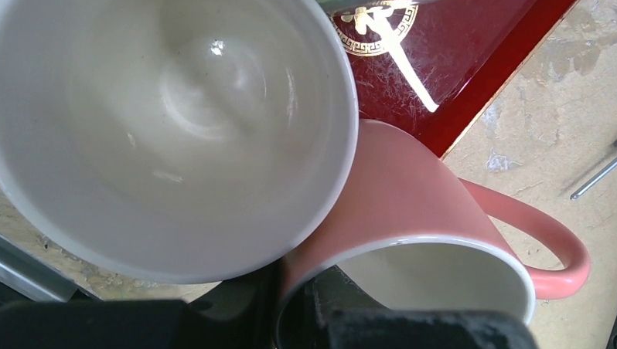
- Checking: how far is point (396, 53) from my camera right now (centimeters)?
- Looks like 18.2 centimeters.
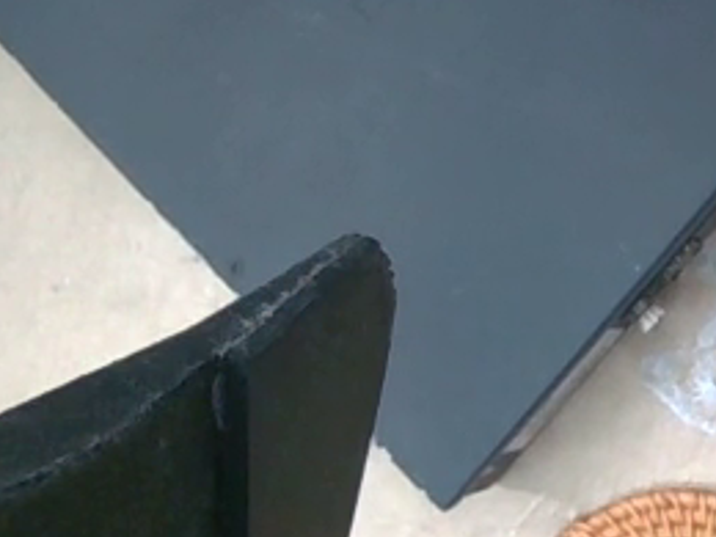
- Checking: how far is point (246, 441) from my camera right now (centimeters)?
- Looks like 11.0 centimeters.
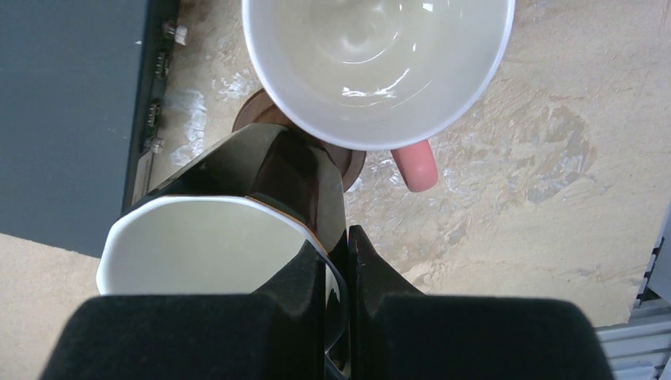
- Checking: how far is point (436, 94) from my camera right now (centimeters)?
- Looks like 13.0 centimeters.
